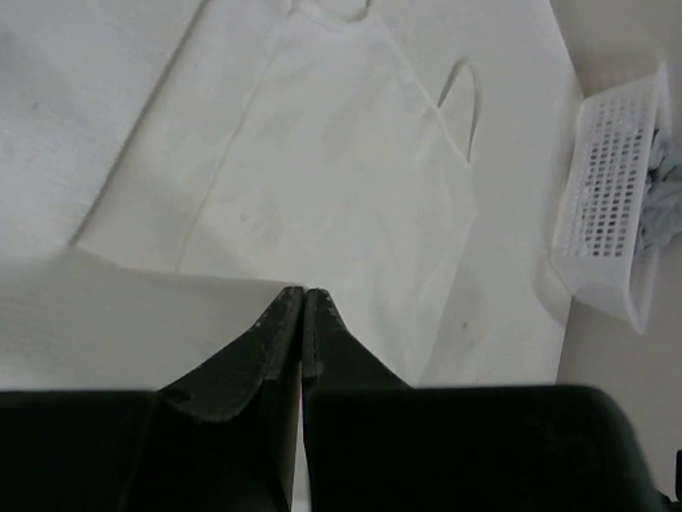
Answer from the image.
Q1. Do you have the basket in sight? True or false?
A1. true

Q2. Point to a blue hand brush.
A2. This image doesn't seem to have a blue hand brush in it.

